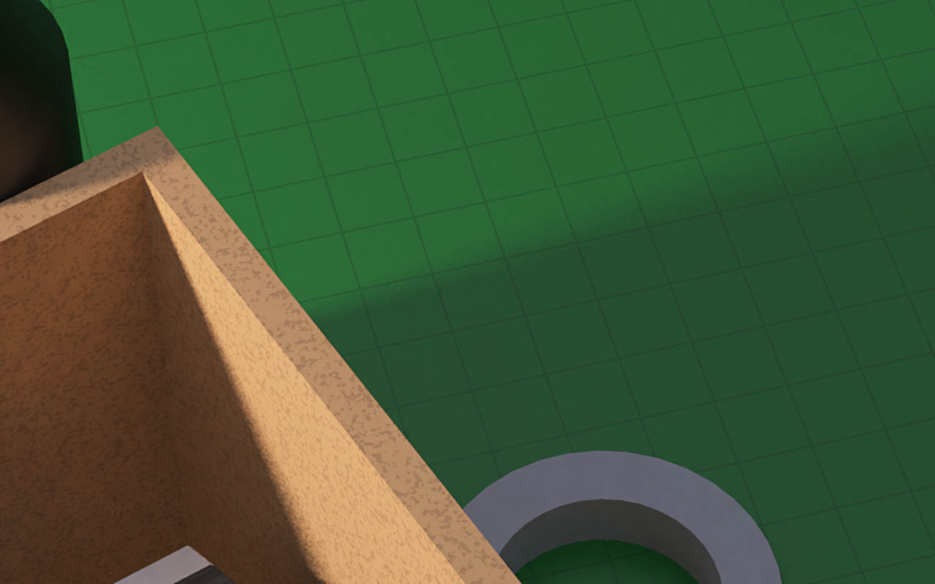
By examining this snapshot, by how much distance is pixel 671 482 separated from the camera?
1.205m

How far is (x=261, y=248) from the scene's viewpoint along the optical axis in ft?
4.252

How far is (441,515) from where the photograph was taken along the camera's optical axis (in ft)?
3.157

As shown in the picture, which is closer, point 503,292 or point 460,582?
point 460,582

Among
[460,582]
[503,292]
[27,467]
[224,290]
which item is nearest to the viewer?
[460,582]

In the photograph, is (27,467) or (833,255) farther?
(833,255)

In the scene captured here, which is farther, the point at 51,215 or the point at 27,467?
the point at 27,467

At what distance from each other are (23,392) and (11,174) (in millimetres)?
81

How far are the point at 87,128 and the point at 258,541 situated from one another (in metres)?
0.271

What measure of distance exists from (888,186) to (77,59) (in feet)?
0.986

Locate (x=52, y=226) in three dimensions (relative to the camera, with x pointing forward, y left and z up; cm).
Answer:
(102.8, 11.6, 1.8)

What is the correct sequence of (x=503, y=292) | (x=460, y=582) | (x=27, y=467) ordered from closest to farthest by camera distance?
(x=460, y=582)
(x=27, y=467)
(x=503, y=292)

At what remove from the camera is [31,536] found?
1.130 meters

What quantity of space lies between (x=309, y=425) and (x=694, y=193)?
1.104ft

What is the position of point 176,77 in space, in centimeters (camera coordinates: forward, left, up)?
(134.5, 10.7, 7.9)

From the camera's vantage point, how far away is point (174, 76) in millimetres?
1345

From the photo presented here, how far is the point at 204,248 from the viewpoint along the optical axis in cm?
101.7

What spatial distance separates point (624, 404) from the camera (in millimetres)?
1254

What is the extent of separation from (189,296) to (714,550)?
22.7 cm

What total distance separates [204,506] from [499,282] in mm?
184

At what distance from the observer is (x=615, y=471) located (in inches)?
47.56

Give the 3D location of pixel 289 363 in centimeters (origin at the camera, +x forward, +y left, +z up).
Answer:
(99.5, 4.8, -2.0)

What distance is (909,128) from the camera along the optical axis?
1.328 m
